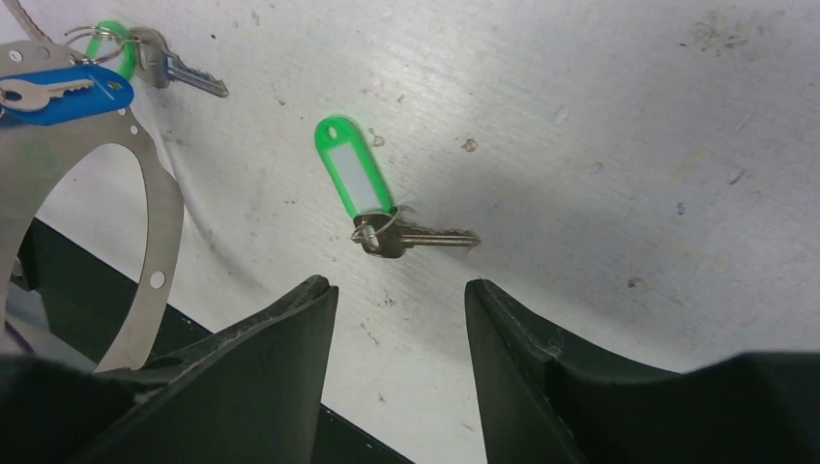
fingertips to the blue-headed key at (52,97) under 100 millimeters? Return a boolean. false
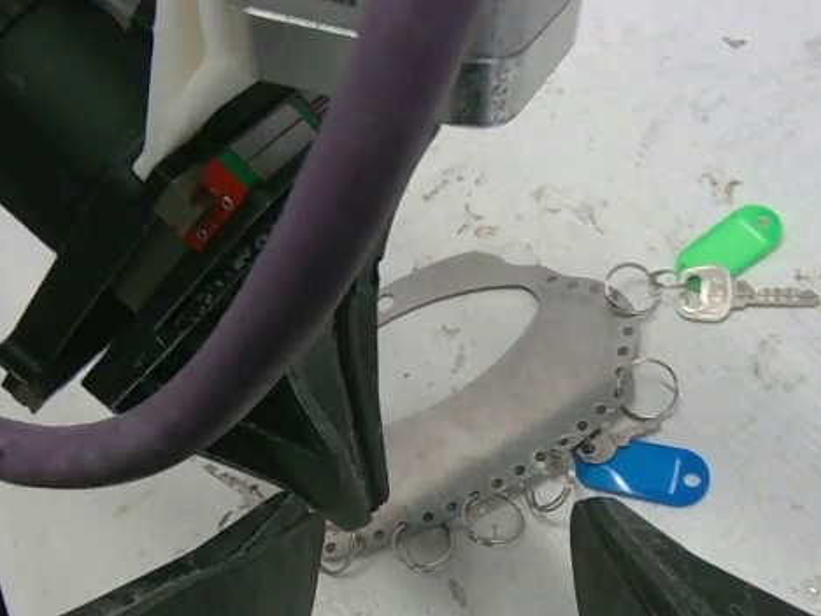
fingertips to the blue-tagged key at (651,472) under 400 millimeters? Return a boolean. true
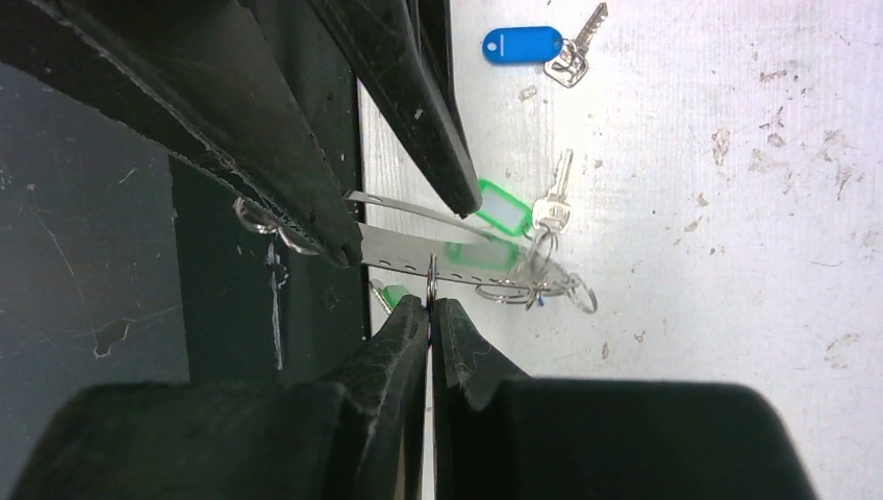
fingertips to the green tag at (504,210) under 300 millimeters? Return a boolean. true
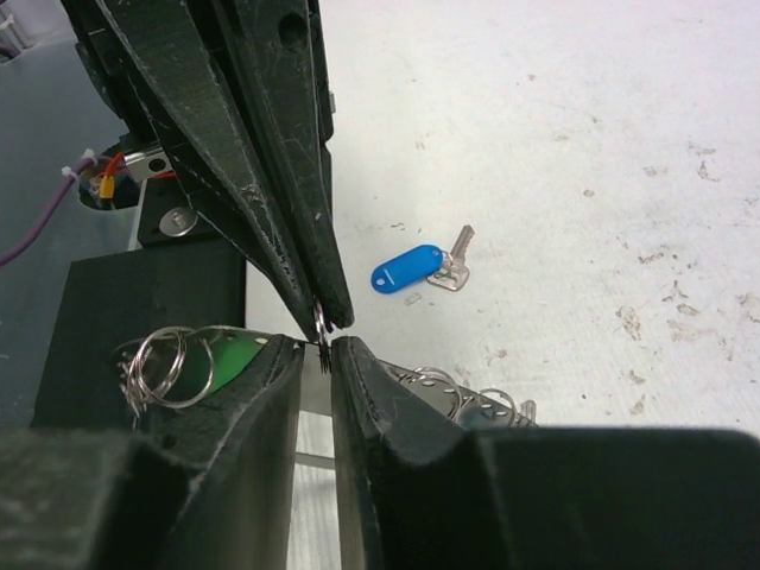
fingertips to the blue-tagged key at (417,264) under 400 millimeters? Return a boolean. true
